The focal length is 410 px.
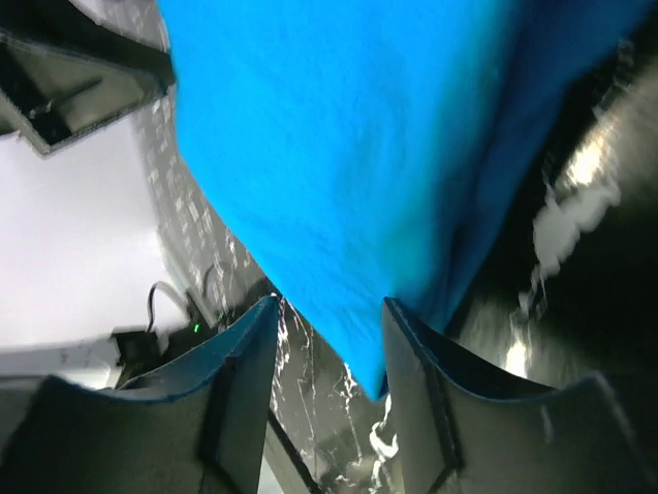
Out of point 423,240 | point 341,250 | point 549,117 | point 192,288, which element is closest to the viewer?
point 549,117

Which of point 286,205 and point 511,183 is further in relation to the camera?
point 286,205

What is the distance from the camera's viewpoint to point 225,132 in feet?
0.676

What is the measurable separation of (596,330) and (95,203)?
0.834m

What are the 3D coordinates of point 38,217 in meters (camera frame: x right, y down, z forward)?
(-0.517, -0.052, 0.719)

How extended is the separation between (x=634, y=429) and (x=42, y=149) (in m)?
0.308

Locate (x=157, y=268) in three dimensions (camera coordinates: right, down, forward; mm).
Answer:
(-382, 47, 901)

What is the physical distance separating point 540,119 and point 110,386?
24.60 inches

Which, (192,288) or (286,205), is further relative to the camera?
(192,288)

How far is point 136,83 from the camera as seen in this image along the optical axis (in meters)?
0.247

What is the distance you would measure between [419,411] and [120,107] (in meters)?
0.257

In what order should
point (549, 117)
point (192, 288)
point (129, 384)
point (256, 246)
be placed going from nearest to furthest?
point (129, 384)
point (549, 117)
point (256, 246)
point (192, 288)

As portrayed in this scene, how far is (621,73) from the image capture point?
80 millimetres

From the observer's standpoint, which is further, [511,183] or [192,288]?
[192,288]

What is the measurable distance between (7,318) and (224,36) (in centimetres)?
86.6

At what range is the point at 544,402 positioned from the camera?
0.139 feet

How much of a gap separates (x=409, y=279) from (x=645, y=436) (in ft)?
0.346

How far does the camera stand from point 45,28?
0.942 feet

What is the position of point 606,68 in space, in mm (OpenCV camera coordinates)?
(57, -36, 82)

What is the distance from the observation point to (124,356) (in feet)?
1.863

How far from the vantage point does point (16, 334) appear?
0.804m

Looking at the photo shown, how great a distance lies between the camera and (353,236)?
5.84 inches

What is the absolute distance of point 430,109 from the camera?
104mm
